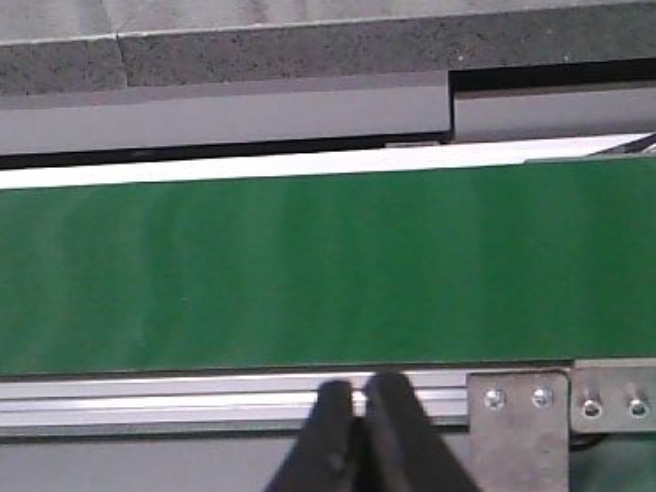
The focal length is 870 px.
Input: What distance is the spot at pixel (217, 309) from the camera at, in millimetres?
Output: 338 millimetres
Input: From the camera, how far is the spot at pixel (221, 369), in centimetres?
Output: 30.6 centimetres
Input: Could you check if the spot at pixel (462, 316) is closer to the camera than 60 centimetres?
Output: Yes
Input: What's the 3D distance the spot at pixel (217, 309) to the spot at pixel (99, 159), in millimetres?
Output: 344 millimetres
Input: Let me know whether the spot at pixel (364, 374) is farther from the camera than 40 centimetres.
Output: No
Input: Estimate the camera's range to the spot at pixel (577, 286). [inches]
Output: 12.8 inches
